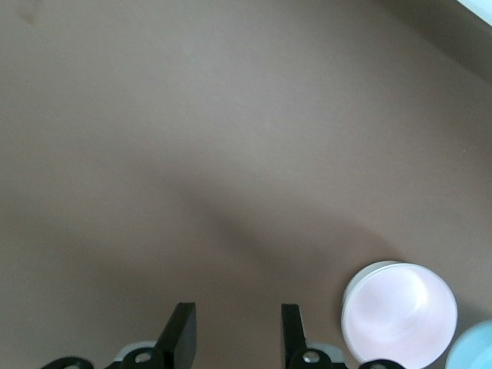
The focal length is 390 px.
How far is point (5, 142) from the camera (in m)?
0.42
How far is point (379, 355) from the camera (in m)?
0.42
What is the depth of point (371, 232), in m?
0.44
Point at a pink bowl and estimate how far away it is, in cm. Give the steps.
Position in the image: (399, 316)
Opposite edges: (343, 304), (456, 326)
Size in pixels = sqrt((456 - 343)**2 + (326 - 304)**2) = 115 px
True size ~ 12.5 cm
Distance = focal length * true size / size in pixels = 390 * 12.5 / 115 = 42.4 cm
